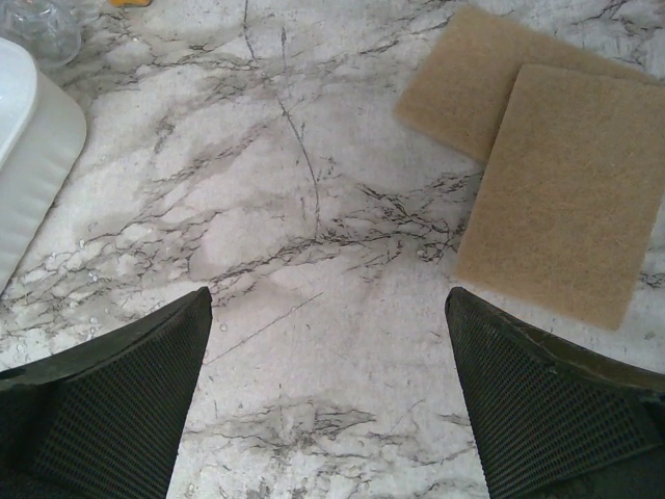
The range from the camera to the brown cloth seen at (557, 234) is 24 cm.
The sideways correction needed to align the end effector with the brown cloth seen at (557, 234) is 14 cm right.
